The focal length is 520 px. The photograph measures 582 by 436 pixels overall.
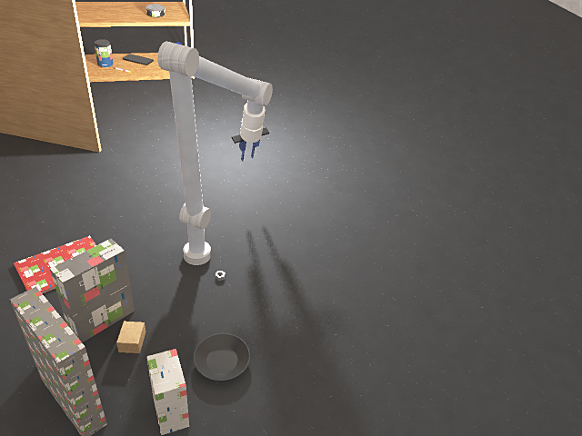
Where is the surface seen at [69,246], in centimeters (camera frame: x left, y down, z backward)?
(67.0, 8.7, -156.9)

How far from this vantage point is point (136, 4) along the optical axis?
8.123 ft

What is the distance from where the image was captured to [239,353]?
1.328 m

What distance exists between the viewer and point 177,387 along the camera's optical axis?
106.5 cm

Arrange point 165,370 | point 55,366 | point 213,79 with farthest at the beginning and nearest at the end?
point 213,79 → point 165,370 → point 55,366

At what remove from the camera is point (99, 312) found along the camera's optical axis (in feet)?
4.315

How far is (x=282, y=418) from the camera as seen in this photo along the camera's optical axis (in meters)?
1.211

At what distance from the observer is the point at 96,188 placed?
1.810m

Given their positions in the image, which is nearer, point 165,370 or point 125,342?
point 165,370

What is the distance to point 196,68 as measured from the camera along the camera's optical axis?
3.837ft

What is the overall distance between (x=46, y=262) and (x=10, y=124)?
0.771 meters

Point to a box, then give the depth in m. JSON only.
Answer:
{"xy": [168, 391], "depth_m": 1.058}

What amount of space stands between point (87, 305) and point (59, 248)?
0.371m

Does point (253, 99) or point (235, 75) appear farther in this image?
point (253, 99)

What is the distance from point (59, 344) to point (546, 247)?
1.546 meters

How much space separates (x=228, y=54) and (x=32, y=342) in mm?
2071

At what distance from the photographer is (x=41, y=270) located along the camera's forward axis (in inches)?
58.55

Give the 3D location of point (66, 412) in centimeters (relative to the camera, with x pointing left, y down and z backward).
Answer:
(50.0, 43.5, -115.5)
